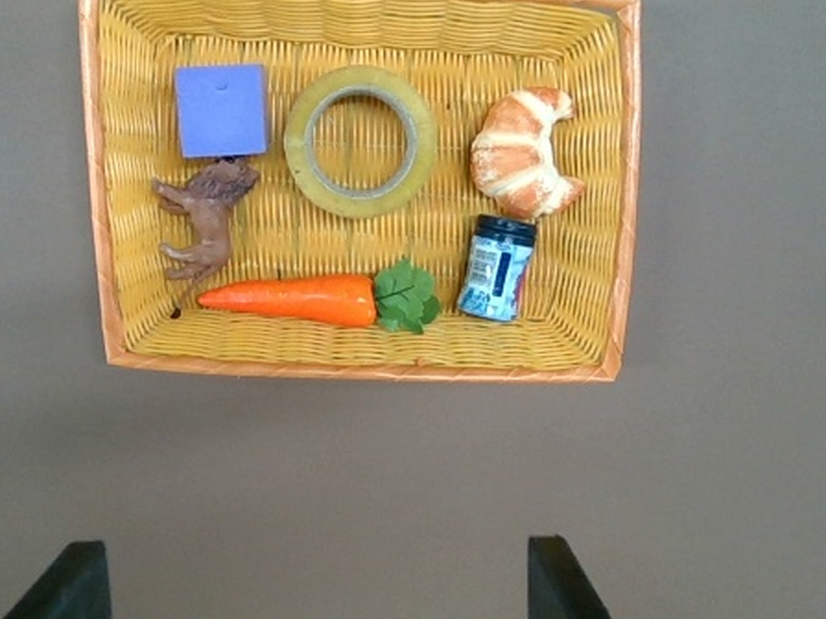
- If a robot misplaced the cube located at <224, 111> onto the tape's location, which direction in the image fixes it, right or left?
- Left.
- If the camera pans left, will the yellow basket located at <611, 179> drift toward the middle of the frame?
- No.
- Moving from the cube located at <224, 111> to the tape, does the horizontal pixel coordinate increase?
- Yes.
